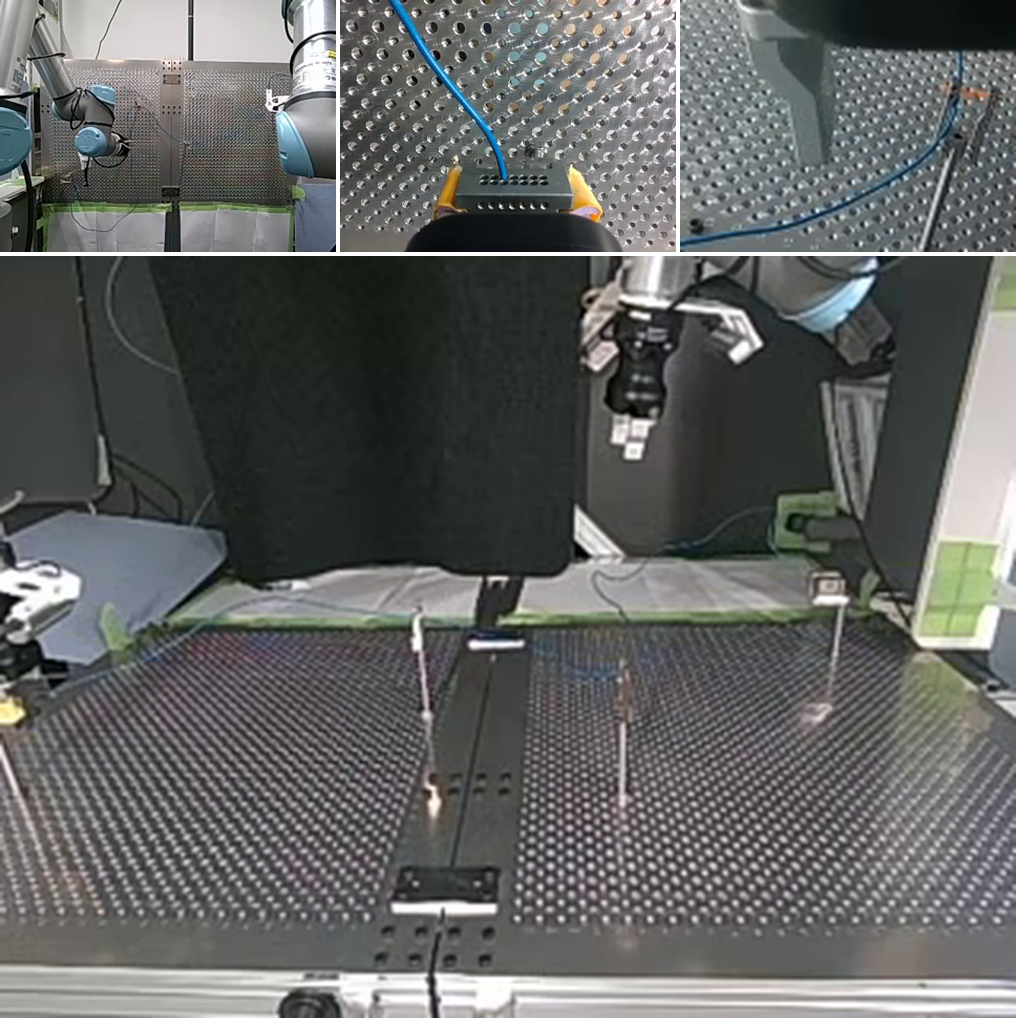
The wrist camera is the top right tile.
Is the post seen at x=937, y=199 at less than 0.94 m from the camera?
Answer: yes
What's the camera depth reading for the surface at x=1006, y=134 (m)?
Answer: approximately 0.707 m
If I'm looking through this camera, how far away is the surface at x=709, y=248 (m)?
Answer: approximately 0.573 m
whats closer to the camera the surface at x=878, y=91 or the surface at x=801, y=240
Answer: the surface at x=801, y=240
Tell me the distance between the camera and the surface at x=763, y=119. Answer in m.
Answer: approximately 0.681 m
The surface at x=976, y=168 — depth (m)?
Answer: approximately 0.670 m
